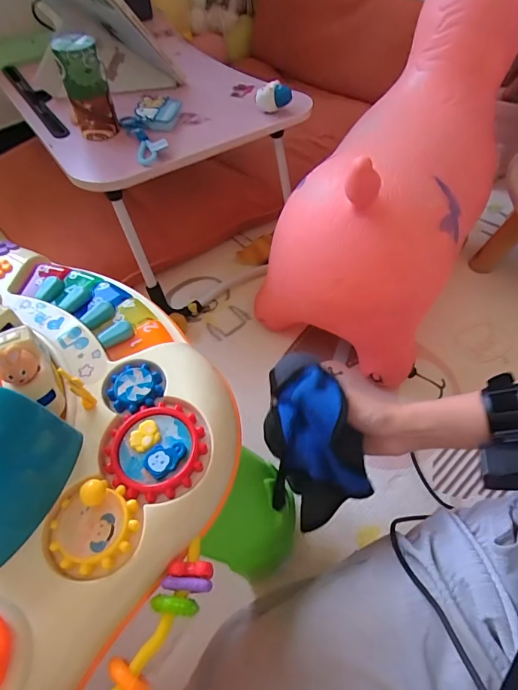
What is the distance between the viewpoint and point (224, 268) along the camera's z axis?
80.0cm

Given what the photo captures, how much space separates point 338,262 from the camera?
49.2cm

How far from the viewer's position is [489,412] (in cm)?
35.9

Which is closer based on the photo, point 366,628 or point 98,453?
point 98,453

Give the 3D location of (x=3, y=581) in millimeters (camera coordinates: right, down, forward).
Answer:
(-142, 131, 232)

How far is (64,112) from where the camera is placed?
63.7 cm

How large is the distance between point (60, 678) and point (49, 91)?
30.73 inches

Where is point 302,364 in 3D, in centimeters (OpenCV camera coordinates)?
(4.4, 2.0, 43.0)

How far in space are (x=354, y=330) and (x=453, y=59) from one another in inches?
16.52

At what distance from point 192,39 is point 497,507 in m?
1.24

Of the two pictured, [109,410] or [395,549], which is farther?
[395,549]

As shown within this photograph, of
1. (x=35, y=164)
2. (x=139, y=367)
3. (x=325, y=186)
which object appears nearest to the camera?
(x=139, y=367)

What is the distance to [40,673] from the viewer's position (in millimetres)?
213

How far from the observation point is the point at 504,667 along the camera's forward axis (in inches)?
11.89

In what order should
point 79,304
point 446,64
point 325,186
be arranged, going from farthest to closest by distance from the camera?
1. point 446,64
2. point 325,186
3. point 79,304

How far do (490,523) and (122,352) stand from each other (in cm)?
34.9

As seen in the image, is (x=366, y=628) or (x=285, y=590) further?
(x=285, y=590)

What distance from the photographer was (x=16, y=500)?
0.24m

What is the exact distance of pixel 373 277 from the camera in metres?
0.50

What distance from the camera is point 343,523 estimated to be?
1.753 feet

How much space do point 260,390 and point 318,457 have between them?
26.2 centimetres

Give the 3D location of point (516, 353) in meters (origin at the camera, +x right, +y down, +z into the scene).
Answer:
(0.426, 0.014, 0.690)

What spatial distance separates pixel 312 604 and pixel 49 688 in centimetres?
23.0
